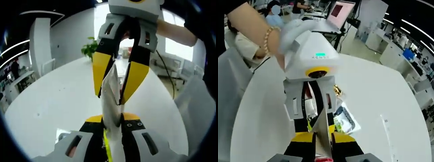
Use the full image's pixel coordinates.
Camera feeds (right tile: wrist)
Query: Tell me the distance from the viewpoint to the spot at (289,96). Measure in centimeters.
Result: 14.0 centimeters
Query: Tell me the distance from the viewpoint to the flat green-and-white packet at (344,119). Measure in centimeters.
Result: 29.5 centimeters
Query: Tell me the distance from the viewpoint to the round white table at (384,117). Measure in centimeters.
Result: 34.1 centimeters
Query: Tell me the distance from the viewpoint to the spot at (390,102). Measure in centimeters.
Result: 42.1 centimeters
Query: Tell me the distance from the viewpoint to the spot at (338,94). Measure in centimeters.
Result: 37.3 centimeters
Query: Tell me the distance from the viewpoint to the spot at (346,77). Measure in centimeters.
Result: 46.5 centimeters
